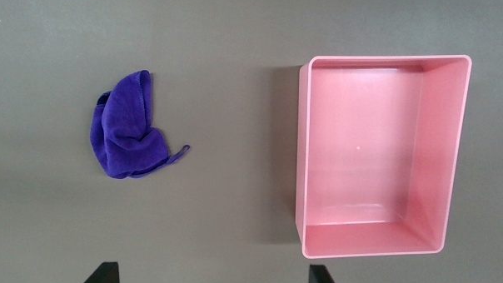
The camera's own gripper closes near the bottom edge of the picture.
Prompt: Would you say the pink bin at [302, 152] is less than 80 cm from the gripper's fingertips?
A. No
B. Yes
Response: B

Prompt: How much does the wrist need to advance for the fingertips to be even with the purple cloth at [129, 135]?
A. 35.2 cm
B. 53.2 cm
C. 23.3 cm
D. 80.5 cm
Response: A

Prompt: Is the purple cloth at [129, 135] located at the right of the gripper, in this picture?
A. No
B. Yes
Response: A

